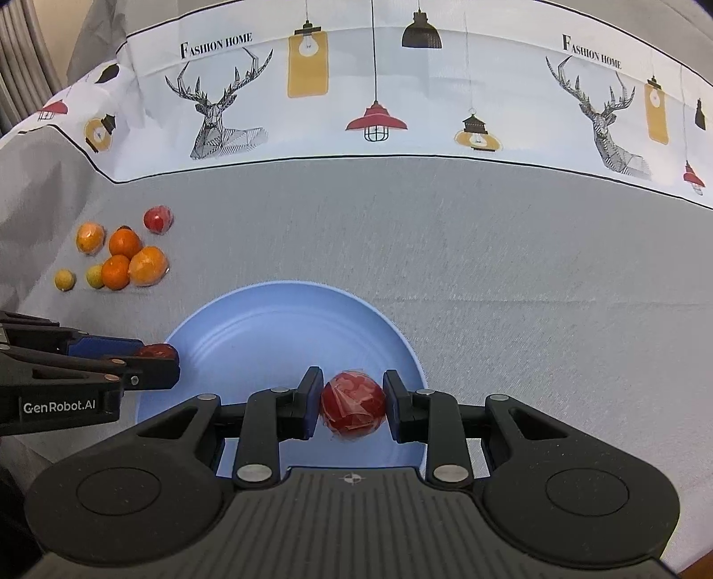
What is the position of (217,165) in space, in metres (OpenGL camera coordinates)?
(-0.188, 0.183, -0.405)

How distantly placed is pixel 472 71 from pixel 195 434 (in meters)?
0.520

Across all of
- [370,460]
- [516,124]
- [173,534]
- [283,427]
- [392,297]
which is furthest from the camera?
[516,124]

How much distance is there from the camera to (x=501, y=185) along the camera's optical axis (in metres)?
0.341

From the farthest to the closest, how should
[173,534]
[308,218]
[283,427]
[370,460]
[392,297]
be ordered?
[308,218]
[392,297]
[370,460]
[283,427]
[173,534]

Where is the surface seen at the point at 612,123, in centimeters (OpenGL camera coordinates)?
(42.6, 28.8, -36.8)

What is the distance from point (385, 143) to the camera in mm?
393

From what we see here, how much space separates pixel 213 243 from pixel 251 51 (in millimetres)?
341

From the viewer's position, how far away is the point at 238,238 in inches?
12.53

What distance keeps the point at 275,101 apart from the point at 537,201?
384mm

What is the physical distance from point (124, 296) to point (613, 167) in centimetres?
67.0

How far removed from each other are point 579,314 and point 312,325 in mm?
228

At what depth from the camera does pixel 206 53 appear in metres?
0.397

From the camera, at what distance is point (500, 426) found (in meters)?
0.074

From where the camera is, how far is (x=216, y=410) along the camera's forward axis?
0.276 ft

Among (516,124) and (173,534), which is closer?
(173,534)

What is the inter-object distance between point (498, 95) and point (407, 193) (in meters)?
0.245

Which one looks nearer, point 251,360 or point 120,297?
point 251,360

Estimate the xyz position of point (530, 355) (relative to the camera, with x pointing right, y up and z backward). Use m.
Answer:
(0.135, -0.044, -0.227)

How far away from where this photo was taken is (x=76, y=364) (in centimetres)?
10.6

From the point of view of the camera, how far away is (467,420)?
0.087 meters

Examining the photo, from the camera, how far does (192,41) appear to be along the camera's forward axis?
1.239ft

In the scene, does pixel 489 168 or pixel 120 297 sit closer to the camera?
pixel 120 297
